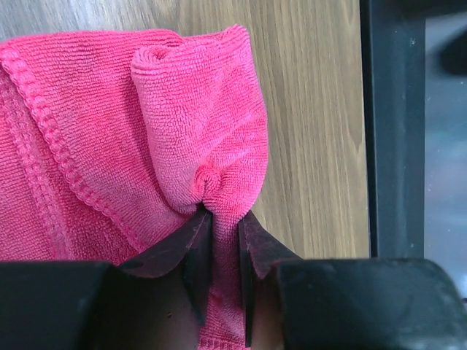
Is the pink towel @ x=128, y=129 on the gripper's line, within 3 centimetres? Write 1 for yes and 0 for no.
0
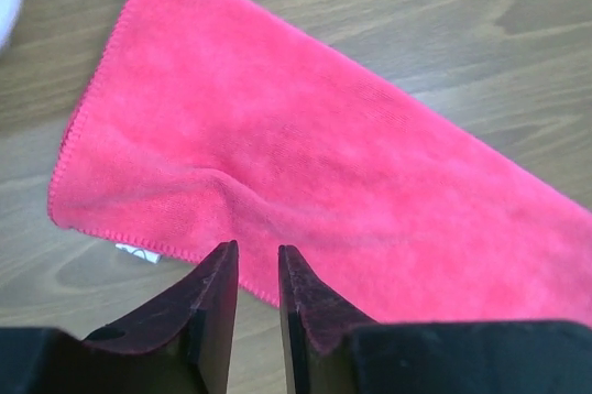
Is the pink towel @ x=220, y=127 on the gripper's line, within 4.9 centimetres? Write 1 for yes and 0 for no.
1
